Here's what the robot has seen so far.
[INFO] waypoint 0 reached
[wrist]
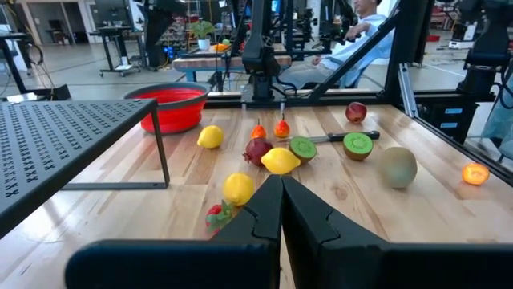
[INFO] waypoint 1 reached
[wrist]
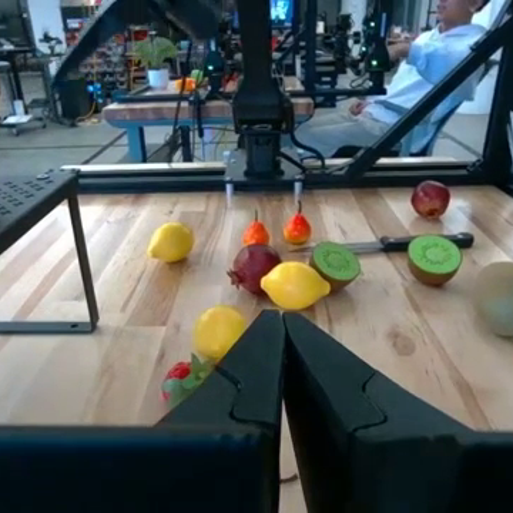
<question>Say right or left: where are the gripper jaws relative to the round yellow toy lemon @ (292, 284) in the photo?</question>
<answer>left</answer>
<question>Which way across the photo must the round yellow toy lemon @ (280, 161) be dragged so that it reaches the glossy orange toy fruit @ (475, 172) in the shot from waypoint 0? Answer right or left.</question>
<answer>right</answer>
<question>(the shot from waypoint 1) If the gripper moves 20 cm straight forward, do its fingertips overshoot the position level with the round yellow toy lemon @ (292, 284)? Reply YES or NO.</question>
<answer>NO</answer>
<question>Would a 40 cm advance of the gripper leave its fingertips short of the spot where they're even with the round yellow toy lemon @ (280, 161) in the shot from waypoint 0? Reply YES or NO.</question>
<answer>NO</answer>
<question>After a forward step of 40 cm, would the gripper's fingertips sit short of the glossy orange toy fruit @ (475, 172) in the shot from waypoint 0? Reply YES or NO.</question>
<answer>NO</answer>
